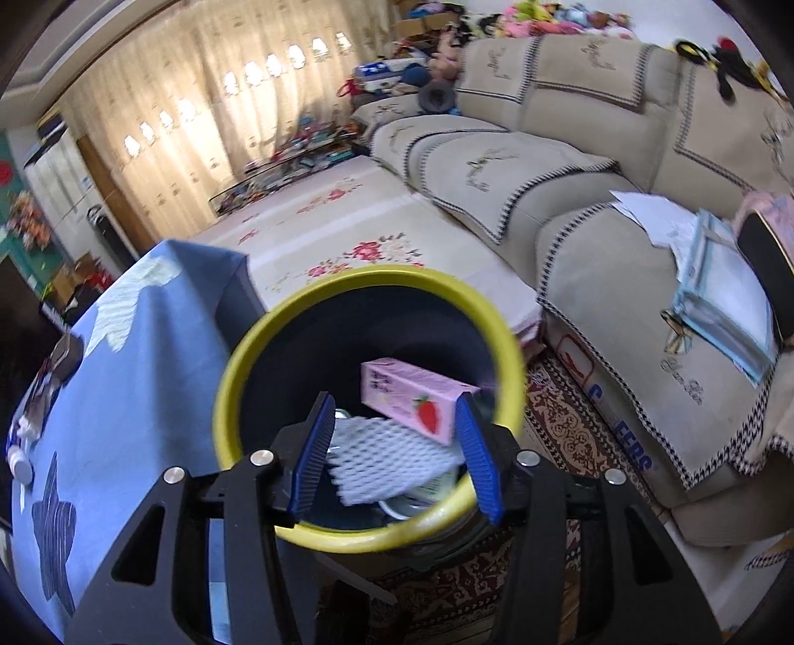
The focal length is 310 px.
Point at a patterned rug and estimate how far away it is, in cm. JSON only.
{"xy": [574, 439], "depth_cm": 70.3}
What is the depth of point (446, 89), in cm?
147.2
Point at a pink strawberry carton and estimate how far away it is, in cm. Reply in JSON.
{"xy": [417, 397], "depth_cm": 27.4}
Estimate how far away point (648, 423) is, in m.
0.411
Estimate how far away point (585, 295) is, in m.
0.547
